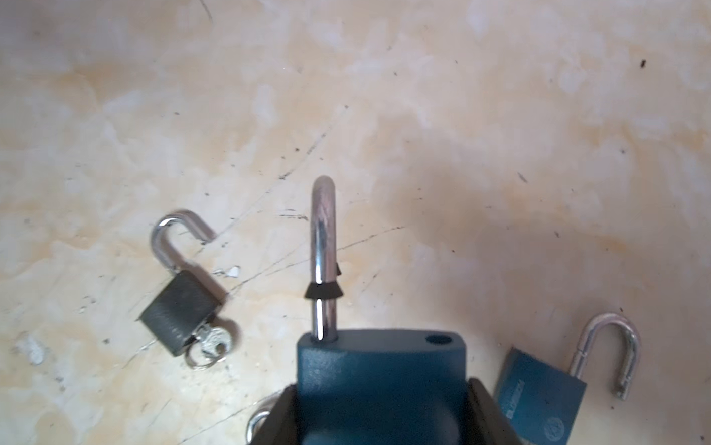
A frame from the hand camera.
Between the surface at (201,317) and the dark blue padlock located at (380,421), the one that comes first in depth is the dark blue padlock located at (380,421).
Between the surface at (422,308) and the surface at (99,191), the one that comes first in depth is the surface at (422,308).
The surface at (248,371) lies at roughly 18.7 cm from the camera.
